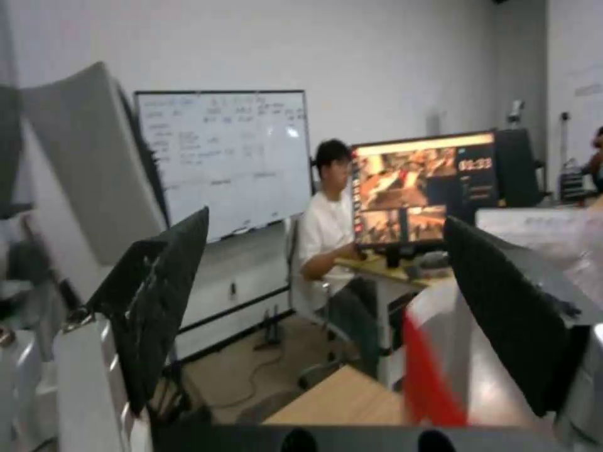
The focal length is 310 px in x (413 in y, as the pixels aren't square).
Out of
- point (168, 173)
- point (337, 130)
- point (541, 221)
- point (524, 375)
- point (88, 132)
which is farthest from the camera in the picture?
point (337, 130)

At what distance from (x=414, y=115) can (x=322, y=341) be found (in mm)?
2871

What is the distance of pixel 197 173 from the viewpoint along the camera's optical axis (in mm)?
2621

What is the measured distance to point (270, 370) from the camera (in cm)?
254.5

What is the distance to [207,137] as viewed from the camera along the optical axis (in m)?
2.647

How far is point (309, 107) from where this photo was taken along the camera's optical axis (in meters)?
3.333

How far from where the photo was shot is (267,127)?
9.800 ft

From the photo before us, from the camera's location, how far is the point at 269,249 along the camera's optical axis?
3.201 m

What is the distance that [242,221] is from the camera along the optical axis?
288.0cm

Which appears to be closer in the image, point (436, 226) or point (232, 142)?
point (436, 226)

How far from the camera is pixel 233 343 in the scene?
2.987 m

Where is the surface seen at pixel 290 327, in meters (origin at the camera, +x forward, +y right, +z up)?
(3.160, -0.104, -0.769)

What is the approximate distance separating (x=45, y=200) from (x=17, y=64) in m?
0.684

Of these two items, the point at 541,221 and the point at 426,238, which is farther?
the point at 426,238

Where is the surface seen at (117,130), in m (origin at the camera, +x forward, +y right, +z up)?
(1.158, -0.696, 0.277)

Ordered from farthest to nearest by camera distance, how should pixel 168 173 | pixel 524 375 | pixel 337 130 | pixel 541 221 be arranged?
pixel 337 130 → pixel 168 173 → pixel 541 221 → pixel 524 375

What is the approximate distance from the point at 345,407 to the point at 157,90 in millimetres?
2509

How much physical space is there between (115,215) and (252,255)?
1763 millimetres

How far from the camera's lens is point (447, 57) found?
15.393ft

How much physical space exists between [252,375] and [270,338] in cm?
49.5

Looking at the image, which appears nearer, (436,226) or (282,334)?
(436,226)

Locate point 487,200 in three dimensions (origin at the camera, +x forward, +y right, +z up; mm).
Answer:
(1301, 797, 87)

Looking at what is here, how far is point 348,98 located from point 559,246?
3.480 metres
